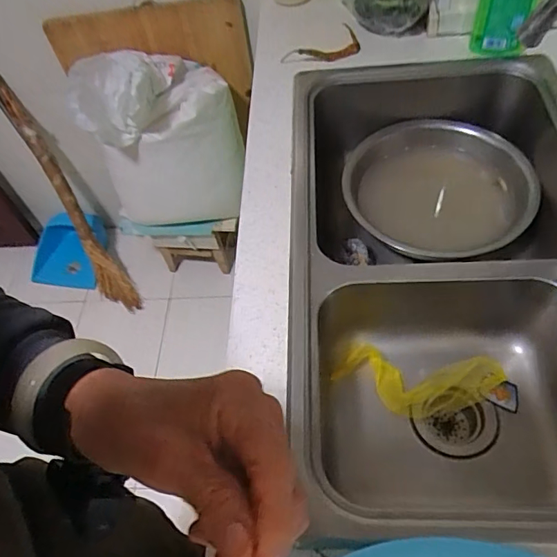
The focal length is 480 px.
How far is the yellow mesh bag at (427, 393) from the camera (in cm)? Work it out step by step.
Endpoints: (335, 362), (504, 382)
True span ≈ 23.6 cm
Span in the image = √((504 - 335)² + (382 - 362)²) = 170 px
Depth = focal length × true span / span in the image = 480 × 23.6 / 170 = 66.6 cm
